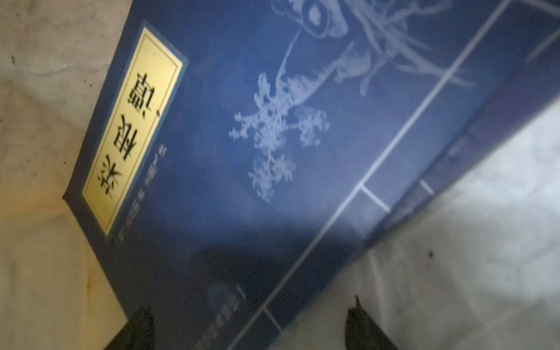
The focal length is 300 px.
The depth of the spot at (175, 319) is 4.8 inches.
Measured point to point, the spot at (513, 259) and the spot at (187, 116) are 4.4 inches apart.
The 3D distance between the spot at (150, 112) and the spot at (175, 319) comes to 3.2 inches.
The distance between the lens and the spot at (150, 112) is 4.9 inches.
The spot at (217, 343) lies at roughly 4.5 inches from the camera.
